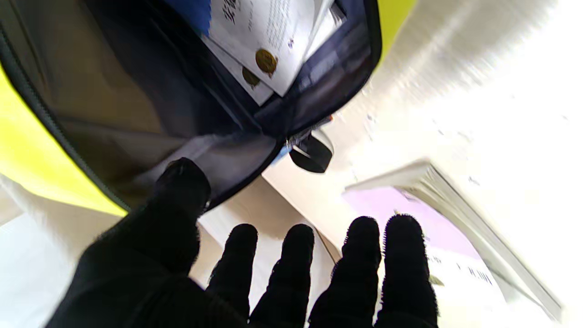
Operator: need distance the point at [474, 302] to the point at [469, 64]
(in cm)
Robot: 35.3 cm
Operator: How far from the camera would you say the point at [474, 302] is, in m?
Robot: 0.353 m
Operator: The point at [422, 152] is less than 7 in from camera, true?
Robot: no
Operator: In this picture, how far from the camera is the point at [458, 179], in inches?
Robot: 9.4 in
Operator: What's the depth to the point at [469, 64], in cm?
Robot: 17.2 cm
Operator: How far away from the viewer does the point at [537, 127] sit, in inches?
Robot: 6.7 in
